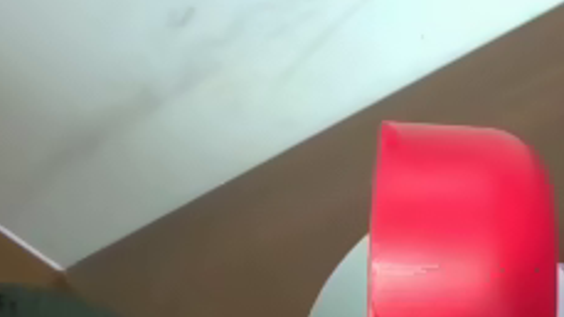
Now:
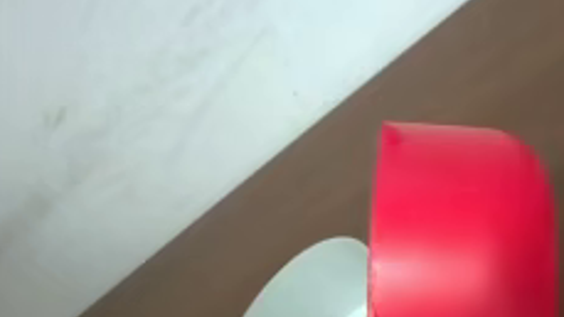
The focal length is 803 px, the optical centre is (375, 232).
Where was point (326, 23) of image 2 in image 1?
out of view
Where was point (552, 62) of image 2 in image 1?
out of view
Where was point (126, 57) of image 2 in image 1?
out of view
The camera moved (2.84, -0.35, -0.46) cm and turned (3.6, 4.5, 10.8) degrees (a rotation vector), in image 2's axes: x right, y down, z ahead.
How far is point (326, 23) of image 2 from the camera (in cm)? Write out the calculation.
Same point in image 1: out of view, so can't triangulate
Depth by eye ≈ 66.7 cm
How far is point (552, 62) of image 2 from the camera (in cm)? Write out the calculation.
Same point in image 1: out of view, so can't triangulate
Depth by eye ≈ 50.4 cm
